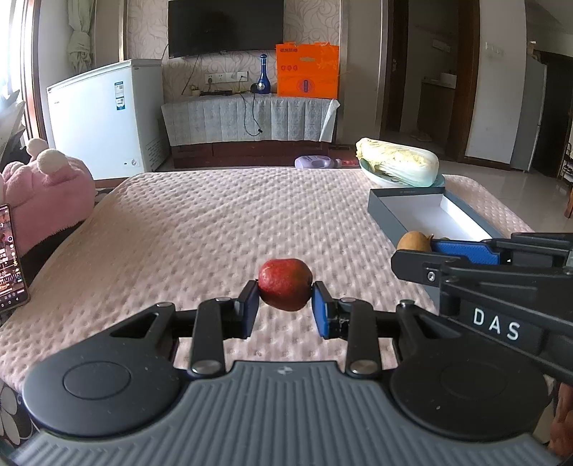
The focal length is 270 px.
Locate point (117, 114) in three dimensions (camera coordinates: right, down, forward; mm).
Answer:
(-1115, -730, 1402)

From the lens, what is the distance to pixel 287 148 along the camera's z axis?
5.977 feet

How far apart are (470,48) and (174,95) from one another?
279.2cm

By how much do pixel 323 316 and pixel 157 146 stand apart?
81.49 inches

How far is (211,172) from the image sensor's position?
0.600 meters

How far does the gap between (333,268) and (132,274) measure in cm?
26.5

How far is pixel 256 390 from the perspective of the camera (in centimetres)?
5.1

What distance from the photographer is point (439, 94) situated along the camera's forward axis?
257.6 cm

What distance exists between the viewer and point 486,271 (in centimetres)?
7.9

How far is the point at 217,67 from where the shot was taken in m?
1.852

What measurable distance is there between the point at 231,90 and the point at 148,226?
1765 mm

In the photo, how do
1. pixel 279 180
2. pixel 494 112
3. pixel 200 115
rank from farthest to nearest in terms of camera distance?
1. pixel 494 112
2. pixel 200 115
3. pixel 279 180

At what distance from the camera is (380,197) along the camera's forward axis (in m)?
0.442

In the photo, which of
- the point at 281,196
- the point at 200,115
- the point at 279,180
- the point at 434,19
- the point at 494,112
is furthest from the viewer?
the point at 434,19

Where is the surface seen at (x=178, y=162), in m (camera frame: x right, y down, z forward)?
(-0.808, -0.469, 1.874)

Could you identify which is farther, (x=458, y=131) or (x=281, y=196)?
(x=458, y=131)

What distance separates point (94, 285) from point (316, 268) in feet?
0.975

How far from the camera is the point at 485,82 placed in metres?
1.801

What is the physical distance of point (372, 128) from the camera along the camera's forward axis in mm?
2133

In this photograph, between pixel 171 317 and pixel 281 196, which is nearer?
pixel 171 317

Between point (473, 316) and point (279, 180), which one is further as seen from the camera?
point (279, 180)

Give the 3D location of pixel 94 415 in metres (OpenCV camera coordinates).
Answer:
(-0.041, 0.041, 0.035)

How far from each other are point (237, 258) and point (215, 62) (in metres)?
2.069
